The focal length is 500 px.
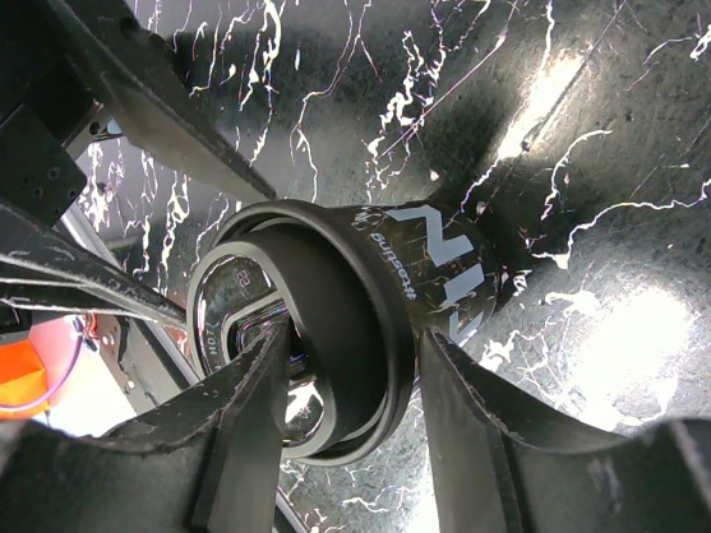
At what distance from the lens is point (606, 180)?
0.577 feet

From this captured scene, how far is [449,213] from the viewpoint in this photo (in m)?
0.199

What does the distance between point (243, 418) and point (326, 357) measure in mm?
49

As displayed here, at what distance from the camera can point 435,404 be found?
4.44 inches

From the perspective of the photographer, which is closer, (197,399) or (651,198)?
(197,399)

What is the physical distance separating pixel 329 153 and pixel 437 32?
0.276ft

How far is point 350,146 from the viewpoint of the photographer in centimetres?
25.4

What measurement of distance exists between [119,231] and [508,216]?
1.304 feet

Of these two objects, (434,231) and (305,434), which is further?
(434,231)

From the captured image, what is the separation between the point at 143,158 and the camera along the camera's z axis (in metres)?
0.408

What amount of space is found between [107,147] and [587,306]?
0.423 metres

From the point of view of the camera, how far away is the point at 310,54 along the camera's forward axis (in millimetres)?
257

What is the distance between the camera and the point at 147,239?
0.440m

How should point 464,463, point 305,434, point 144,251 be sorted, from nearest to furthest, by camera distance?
point 464,463 < point 305,434 < point 144,251

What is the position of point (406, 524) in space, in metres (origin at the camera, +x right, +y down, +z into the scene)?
(0.031, 0.156, 0.298)

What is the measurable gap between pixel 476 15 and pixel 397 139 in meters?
0.062

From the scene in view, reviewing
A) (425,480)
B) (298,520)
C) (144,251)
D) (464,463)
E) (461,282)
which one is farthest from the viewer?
(144,251)

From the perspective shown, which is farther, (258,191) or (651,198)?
(258,191)

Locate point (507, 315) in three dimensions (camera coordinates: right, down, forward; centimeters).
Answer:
(6.6, 2.1, 21.7)

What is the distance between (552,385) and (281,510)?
10.98 inches

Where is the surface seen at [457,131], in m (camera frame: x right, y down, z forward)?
(0.043, -0.057, 0.211)

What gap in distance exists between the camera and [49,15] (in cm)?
16.1

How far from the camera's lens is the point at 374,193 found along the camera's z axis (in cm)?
25.1
